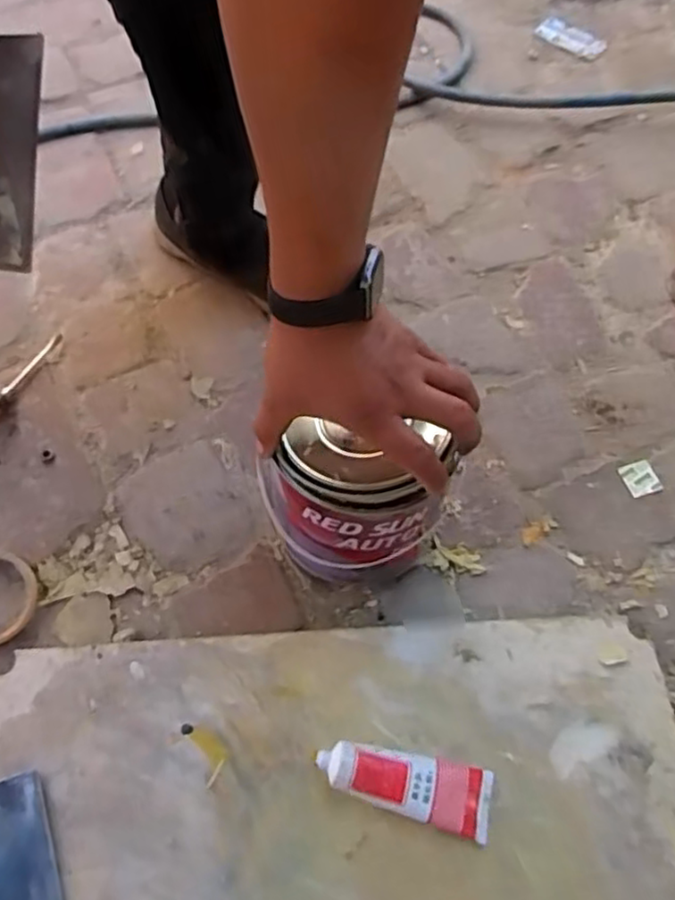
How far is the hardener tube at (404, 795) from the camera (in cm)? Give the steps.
Opposite edges: (316, 753), (488, 818)
Actual span ≈ 14.8 cm
Span in pixels = √((488 - 316)² + (818 - 753)²) = 184 px
Focal length ≈ 680 px
Depth = focal length · actual span / span in pixels = 680 · 14.8 / 184 = 54.7 cm
